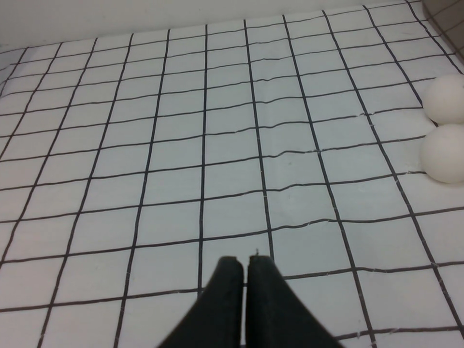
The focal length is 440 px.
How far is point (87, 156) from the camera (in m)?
0.36
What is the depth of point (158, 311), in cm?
24.8
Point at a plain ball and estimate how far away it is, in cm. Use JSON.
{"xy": [451, 150], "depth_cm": 27.3}
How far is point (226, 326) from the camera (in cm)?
8.0
